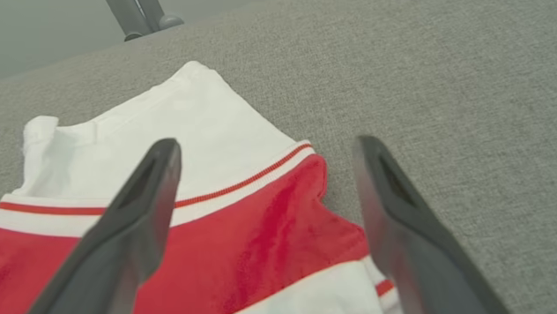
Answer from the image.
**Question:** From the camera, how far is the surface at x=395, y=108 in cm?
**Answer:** approx. 22.0 centimetres

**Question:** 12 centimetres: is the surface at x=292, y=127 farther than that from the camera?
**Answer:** yes

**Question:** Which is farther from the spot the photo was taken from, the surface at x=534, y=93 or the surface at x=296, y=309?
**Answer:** the surface at x=534, y=93

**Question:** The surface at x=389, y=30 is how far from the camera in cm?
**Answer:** approx. 27.0 centimetres

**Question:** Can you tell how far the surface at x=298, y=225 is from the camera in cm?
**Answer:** approx. 16.3 centimetres

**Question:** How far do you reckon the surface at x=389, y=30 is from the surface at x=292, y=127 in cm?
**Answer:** approx. 9.9 centimetres

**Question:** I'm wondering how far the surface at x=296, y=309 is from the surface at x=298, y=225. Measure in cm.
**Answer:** approx. 3.0 centimetres

